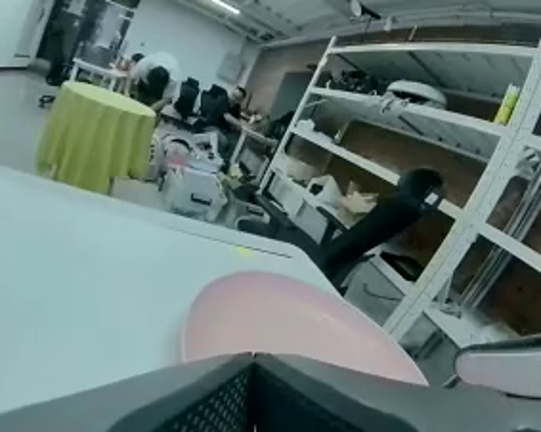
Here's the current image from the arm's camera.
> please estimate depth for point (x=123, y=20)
453.3cm
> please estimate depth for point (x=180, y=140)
294.3cm
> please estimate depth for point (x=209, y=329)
24.6cm
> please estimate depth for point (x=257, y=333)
28.3cm
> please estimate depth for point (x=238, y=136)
413.7cm
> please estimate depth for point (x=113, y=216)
34.8cm
